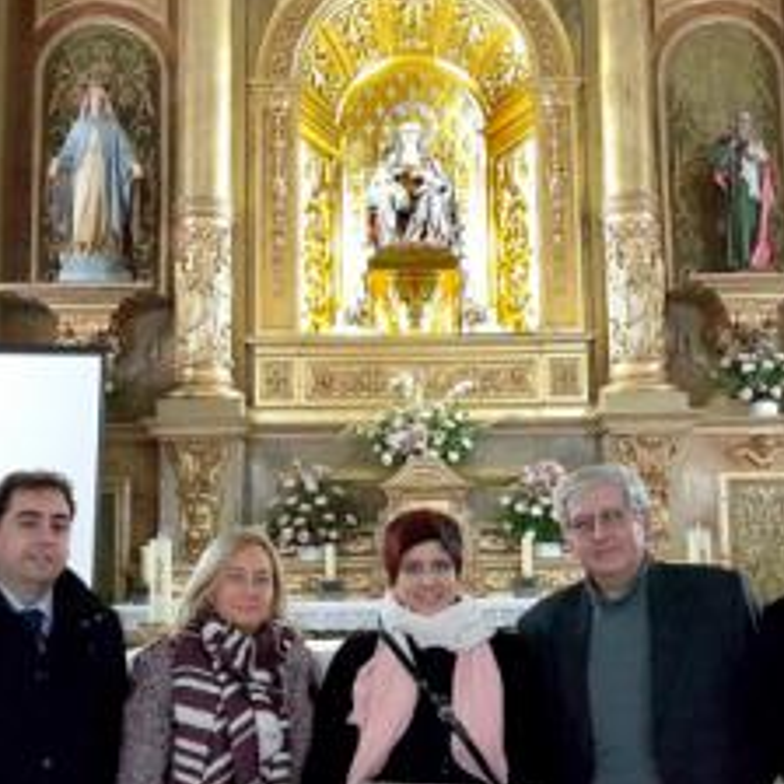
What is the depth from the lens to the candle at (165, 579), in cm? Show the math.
Edges: (168, 536), (161, 624)
Actual size parallel to the image plane ≈ 37.1 cm
Apparent size = √((168 − 161)² + (624 − 536)²) = 88 px
Focal length ≈ 1280 px
Distance from the camera = focal length × actual size ÷ apparent size = 1280 × 37.1 ÷ 88 = 539.6 cm
